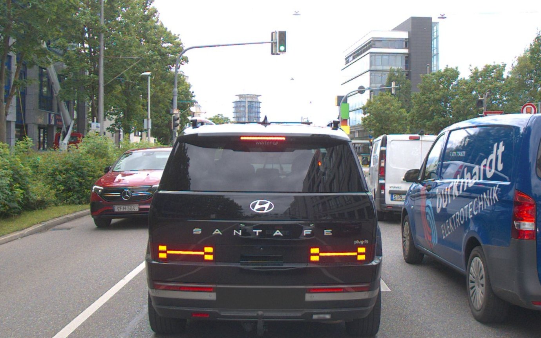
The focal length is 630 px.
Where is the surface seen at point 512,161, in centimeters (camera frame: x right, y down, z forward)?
(208, -6, 540)

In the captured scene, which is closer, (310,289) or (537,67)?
(310,289)

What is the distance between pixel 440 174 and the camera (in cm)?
764

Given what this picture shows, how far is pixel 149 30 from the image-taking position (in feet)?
153

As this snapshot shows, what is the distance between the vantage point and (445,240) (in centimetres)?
722

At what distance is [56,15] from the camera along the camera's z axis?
85.4ft

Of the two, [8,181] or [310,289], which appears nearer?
[310,289]

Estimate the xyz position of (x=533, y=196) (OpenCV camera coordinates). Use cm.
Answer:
(207, 21, 495)

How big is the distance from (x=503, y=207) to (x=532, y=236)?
1.37ft

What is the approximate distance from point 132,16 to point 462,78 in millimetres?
34345

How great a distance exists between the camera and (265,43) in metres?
27.6

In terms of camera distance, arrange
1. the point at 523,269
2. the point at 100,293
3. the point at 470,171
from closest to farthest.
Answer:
the point at 523,269 → the point at 470,171 → the point at 100,293

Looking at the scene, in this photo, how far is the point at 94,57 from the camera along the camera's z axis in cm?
4293

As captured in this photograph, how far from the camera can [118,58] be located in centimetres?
4149

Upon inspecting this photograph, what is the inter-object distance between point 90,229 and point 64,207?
316cm

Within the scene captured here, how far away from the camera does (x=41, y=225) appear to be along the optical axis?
13.5 m

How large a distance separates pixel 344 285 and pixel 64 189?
43.8ft

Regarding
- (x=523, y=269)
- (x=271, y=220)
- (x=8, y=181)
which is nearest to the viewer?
(x=271, y=220)

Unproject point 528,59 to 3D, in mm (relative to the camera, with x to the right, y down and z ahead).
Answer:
(25306, -10265, 61236)

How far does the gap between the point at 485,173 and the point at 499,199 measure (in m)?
0.59

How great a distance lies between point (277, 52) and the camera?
27570mm

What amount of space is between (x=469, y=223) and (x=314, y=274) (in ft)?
8.02

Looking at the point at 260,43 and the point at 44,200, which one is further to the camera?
the point at 260,43
